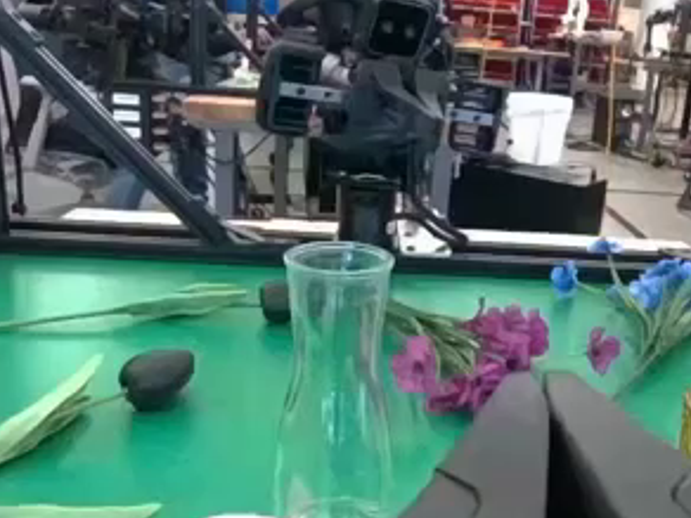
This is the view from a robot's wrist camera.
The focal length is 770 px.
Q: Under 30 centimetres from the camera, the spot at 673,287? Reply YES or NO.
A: NO
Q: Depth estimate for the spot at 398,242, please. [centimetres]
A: Roughly 76 centimetres.
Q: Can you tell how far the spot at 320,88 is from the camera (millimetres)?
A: Approximately 543 millimetres.
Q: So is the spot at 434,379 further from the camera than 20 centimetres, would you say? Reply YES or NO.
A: YES
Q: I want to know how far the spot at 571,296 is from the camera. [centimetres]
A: Around 69 centimetres.
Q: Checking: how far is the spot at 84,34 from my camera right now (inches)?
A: Around 86 inches.
